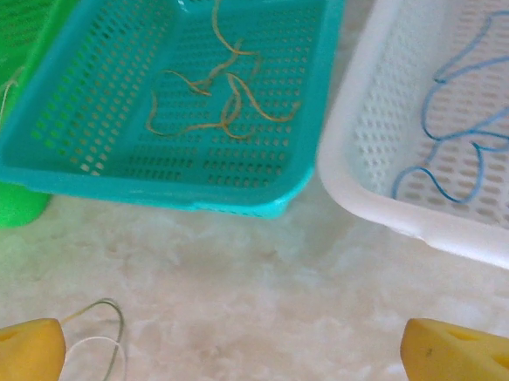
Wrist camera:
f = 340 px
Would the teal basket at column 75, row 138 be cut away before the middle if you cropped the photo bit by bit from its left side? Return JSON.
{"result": "yes"}
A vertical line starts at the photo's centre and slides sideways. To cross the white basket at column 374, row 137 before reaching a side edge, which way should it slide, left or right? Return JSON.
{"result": "right"}
